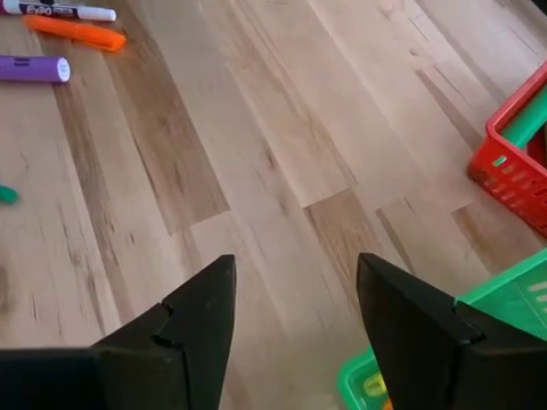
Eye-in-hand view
Please tell me the depth of the spot at (x=382, y=67) as seen from the camera.
A. 29.7 cm
B. 15.4 cm
-> A
From the camera, how far is the spot at (x=424, y=326)?
A. 2.5 cm
B. 4.2 cm
C. 6.9 cm
-> C
Depth-wise, which is further back, the spot at (x=437, y=93) or the spot at (x=303, y=279)?
A. the spot at (x=303, y=279)
B. the spot at (x=437, y=93)
-> B
Which is further into the scene, the spot at (x=145, y=327) or the spot at (x=122, y=262)?
A. the spot at (x=145, y=327)
B. the spot at (x=122, y=262)
-> B
depth of the spot at (x=201, y=359)
A. 3.7 cm
B. 7.0 cm
-> B
what's the real distance the spot at (x=382, y=67) to the spot at (x=424, y=326)
A. 14.4 cm
B. 50.5 cm
C. 27.0 cm
-> C
Give the 3D distance separating the spot at (x=145, y=327) and the spot at (x=122, y=262).
A. 18.4 cm
B. 35.2 cm
-> A
